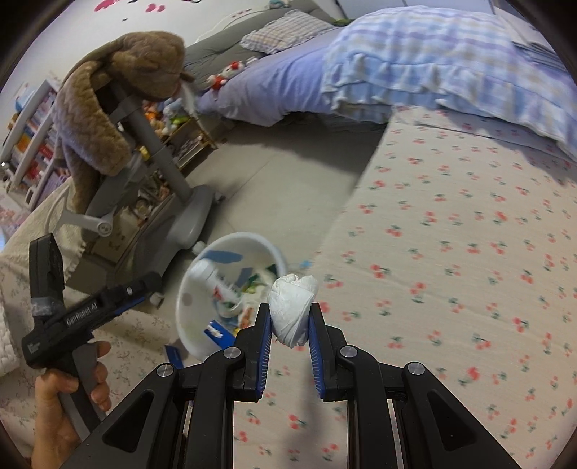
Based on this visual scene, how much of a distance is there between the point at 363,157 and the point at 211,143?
4.070 feet

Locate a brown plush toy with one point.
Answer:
(148, 65)

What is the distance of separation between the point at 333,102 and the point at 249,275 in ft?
1.35

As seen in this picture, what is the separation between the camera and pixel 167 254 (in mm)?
843

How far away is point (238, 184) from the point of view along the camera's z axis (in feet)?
3.28

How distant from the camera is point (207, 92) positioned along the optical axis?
1.08 metres

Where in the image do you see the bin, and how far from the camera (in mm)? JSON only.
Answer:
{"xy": [191, 317], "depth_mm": 308}

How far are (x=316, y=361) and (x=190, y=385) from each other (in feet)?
0.16

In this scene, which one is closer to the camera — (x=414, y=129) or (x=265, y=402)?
(x=265, y=402)

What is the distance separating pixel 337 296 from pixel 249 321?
14.1 cm

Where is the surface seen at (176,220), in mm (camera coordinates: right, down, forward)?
(-501, -148, 884)

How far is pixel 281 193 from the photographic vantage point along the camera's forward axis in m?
0.81

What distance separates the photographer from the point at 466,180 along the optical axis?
18.4cm

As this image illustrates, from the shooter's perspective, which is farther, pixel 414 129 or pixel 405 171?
pixel 414 129

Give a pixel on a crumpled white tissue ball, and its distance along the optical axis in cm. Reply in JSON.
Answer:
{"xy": [292, 306], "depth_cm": 11.0}

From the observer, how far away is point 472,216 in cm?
16.6

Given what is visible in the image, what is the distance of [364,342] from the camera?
0.17 m

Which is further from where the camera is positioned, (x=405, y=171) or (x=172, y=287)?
(x=172, y=287)

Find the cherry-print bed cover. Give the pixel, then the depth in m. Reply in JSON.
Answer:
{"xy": [450, 270], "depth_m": 0.158}

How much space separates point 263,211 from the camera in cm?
81.1

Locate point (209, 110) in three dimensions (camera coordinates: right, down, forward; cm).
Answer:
(-52.7, -94.2, 116.6)
